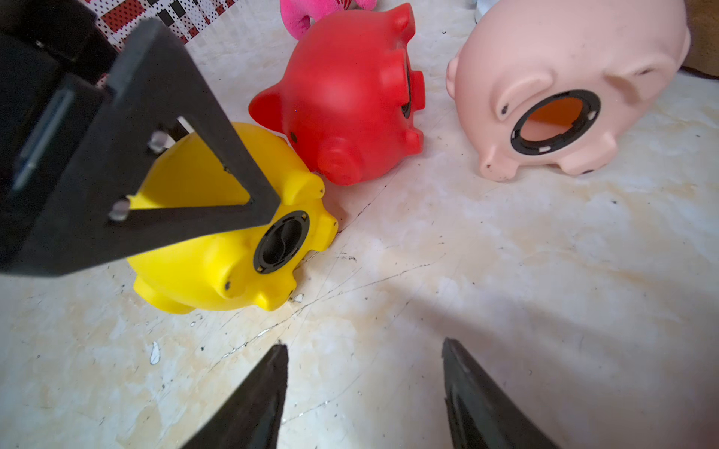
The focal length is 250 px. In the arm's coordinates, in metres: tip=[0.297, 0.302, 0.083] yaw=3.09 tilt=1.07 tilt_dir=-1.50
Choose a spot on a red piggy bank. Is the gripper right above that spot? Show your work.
Red piggy bank: pixel (345, 98)
Where the gripper would land: (388, 379)
Offset right in the image ≈ -0.008 m
Offset up in the image ≈ 0.133 m
Image right, in the arm's axes = (cos(yaw), sin(yaw)) = (cos(3.09), sin(3.09)) = (-0.999, 0.052)
Image up, in the arm's axes = (-sin(yaw), cos(yaw)) = (-0.052, -0.999)
Move = offset right · image right + offset up · image up = -0.008 · (-0.999, 0.052) + 0.133 · (-0.052, -0.999) = (0.001, -0.133) m
Target = tip + move = (0.297, 0.302) + (0.001, -0.133) = (0.298, 0.169) m
Length of the move = √(0.001² + (-0.133)²) = 0.133 m
Lined up (within 0.02 m)? 0.133 ≥ 0.02, so no
